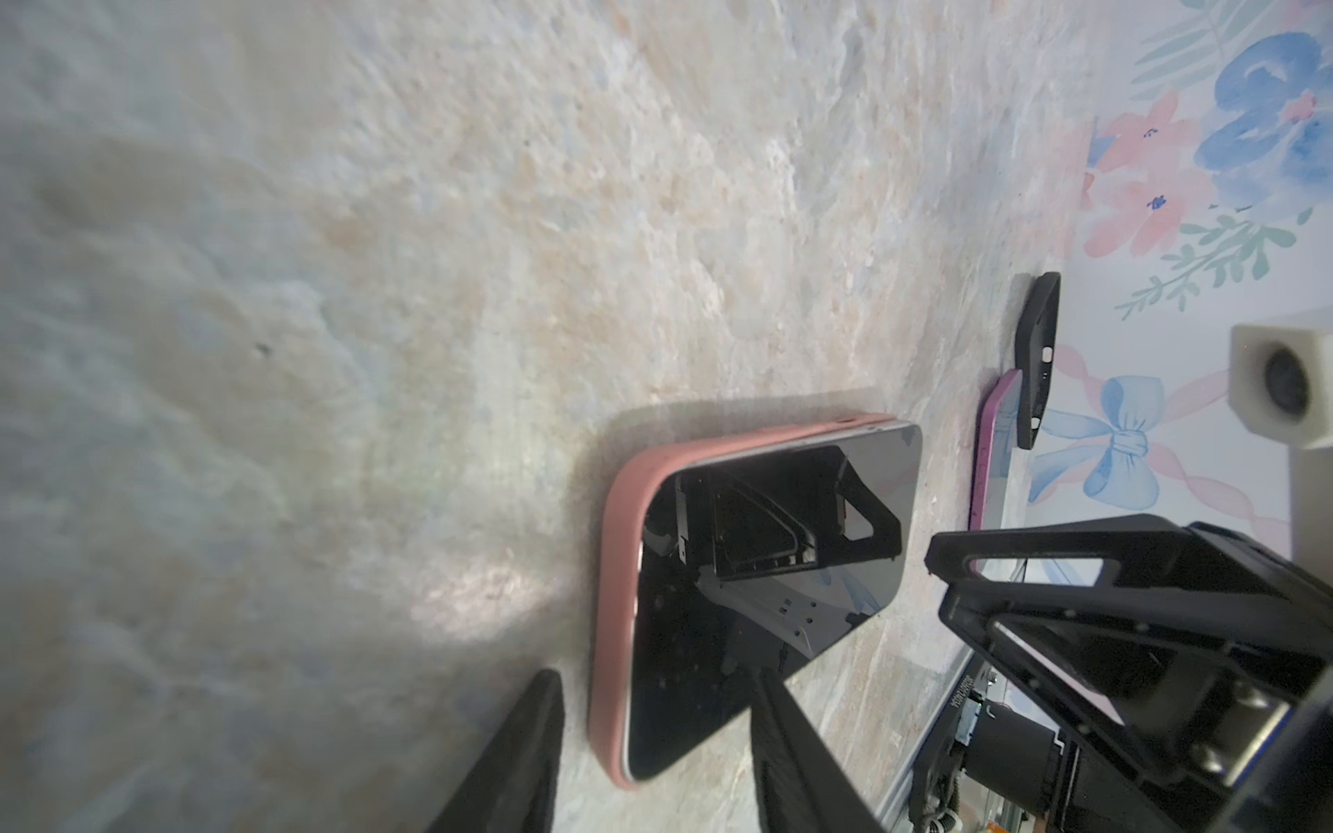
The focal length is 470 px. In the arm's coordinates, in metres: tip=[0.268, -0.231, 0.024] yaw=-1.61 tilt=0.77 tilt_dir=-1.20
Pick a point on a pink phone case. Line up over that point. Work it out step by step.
Pink phone case: pixel (613, 577)
Spot straight below the gripper: (637, 685)
Gap right in the picture ≈ -0.002 m
Gap up in the picture ≈ 0.021 m
Picture right, in the arm's axes = (cos(yaw), sin(yaw)) = (cos(-1.61), sin(-1.61)) = (-0.039, -0.999)
Picture up, in the arm's axes = (-sin(yaw), cos(yaw)) = (0.999, -0.039)
Move = gap right · picture right + gap up · picture up = -0.002 · (-0.039, -0.999) + 0.021 · (0.999, -0.039) = (0.021, 0.001) m
New position = tip + move = (0.268, -0.231) + (0.021, 0.001) = (0.289, -0.230) m
Length of the move = √(0.021² + 0.001²) = 0.021 m
Lined up to begin with (within 0.02 m)? 0.021 ≥ 0.02, so no
